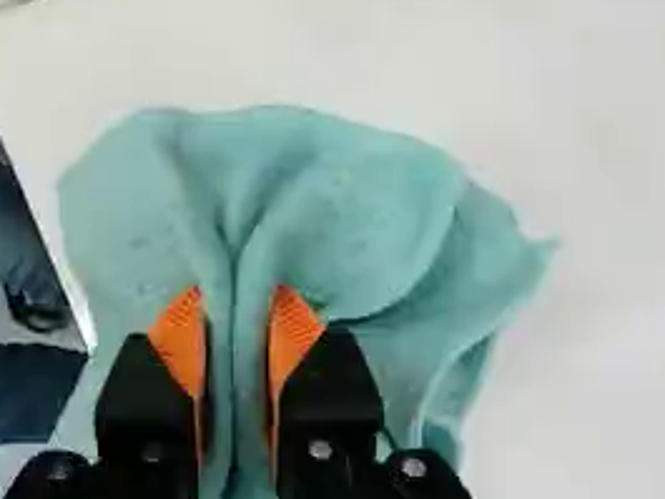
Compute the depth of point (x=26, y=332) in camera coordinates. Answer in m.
1.255 metres

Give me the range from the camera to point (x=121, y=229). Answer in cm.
18.8 centimetres

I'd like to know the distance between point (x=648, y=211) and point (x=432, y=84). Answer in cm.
12.3 centimetres

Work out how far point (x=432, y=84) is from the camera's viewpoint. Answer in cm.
33.9 centimetres

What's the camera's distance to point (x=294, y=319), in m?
0.143 metres

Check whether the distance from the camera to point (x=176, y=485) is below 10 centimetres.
No

